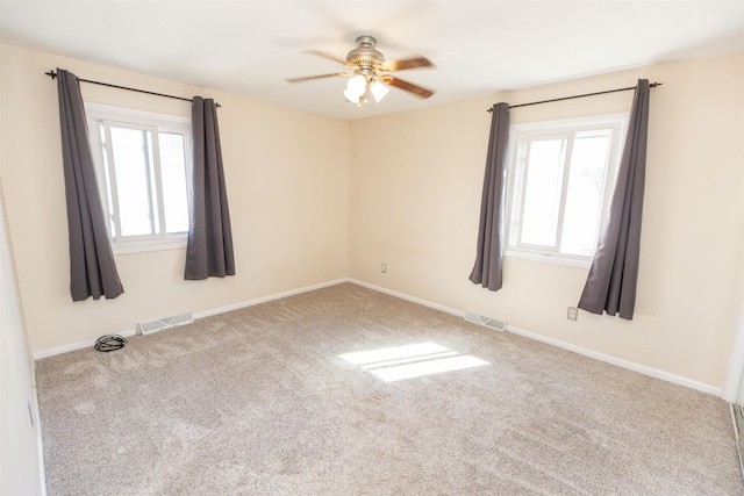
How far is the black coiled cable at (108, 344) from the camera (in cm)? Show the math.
Edges: (94, 346), (126, 339)
Actual size ≈ 30.0 cm
Apparent size = √((126 - 94)² + (346 - 339)²) = 33 px
Focal length ≈ 340 px
Distance from the camera = focal length × actual size / apparent size = 340 × 30.0 / 33 = 309.1 cm
